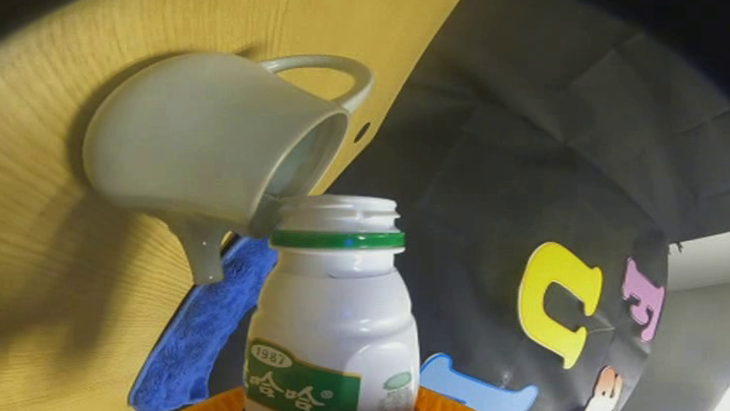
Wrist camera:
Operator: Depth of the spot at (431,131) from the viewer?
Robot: 27.7 inches
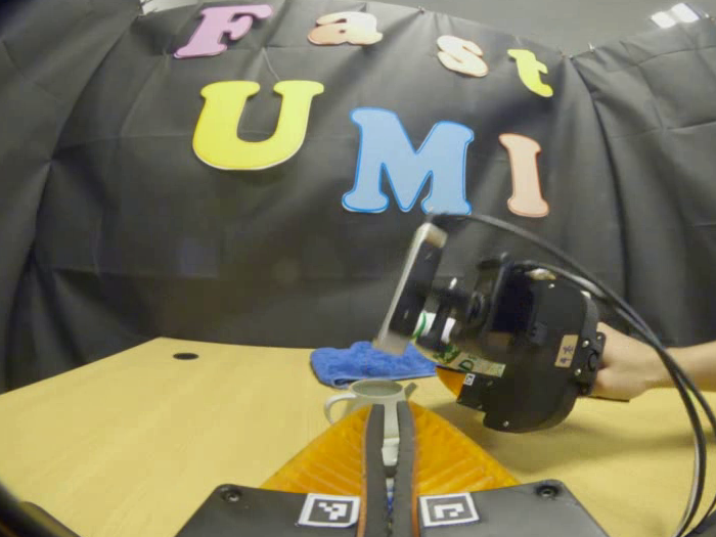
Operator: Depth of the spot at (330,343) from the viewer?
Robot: 33.0 inches
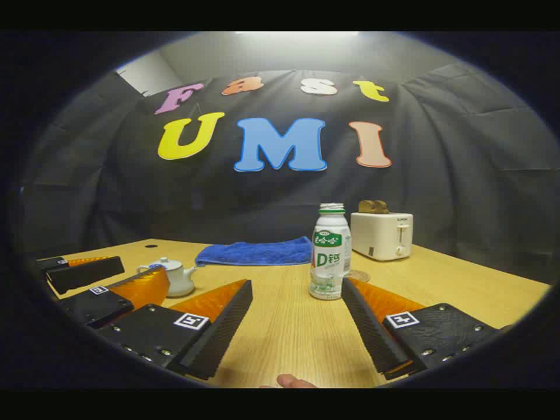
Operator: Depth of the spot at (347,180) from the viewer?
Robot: 25.2 inches
